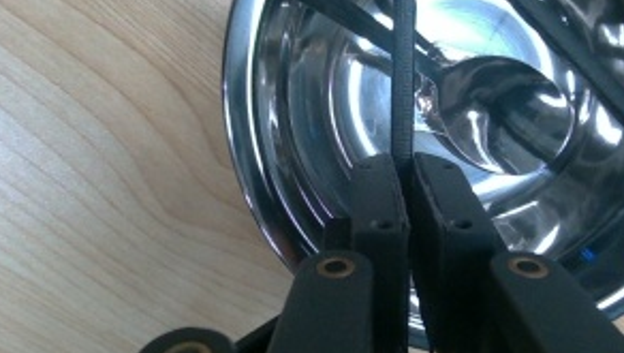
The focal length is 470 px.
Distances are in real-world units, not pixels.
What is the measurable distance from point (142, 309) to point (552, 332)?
149 mm

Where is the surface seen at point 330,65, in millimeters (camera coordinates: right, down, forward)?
(6, -34, 140)

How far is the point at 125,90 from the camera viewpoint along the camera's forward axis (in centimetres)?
15.7

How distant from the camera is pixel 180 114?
15.8 centimetres

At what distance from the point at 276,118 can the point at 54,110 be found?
3.73 inches

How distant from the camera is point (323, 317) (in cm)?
6.3

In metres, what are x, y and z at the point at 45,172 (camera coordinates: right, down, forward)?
(-0.087, -0.002, 0.162)

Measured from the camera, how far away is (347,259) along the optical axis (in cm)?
7.3

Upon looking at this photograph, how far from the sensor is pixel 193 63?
155 mm

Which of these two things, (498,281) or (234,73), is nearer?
(498,281)

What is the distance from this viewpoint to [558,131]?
0.138 meters

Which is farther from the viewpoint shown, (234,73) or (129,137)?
(129,137)

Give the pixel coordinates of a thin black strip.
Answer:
[402, 39]

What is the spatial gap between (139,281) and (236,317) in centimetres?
3.6

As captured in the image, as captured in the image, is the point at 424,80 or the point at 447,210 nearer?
the point at 447,210

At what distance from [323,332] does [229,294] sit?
0.382 feet

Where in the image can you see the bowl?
(266,185)

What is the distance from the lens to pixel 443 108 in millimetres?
133

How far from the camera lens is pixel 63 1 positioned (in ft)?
0.498
